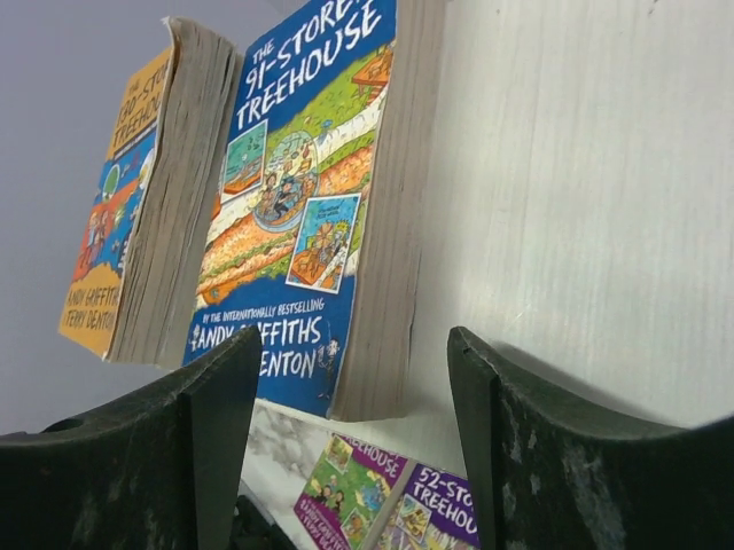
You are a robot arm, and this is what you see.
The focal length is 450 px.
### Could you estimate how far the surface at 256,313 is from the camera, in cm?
about 19.8 centimetres

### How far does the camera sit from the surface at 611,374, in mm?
about 129 millimetres

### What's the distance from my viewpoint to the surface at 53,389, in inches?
about 26.3 inches

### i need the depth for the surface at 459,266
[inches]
about 6.7 inches

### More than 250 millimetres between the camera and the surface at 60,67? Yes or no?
yes

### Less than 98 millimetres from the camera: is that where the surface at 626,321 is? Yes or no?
no

